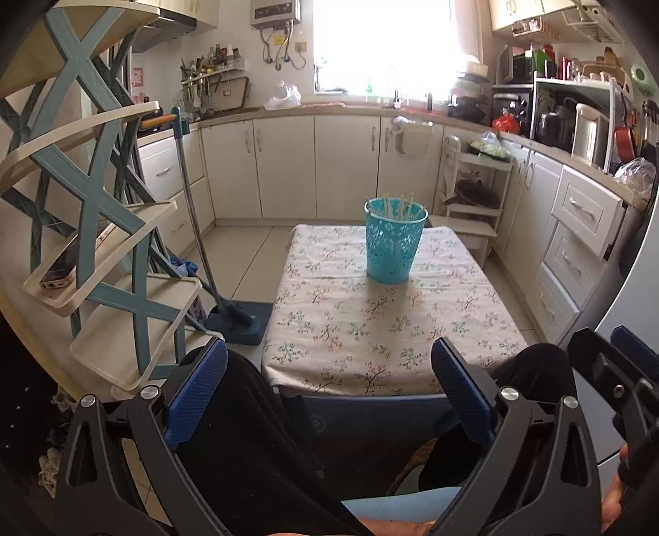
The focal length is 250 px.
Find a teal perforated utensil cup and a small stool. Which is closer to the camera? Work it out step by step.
Teal perforated utensil cup: at (392, 240), depth ≈ 48.4 cm
Small stool: at (474, 233), depth ≈ 112.9 cm
Comparison: 48.4 < 112.9
Answer: teal perforated utensil cup
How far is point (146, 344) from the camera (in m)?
0.282
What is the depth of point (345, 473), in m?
0.538
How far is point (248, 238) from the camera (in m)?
1.613
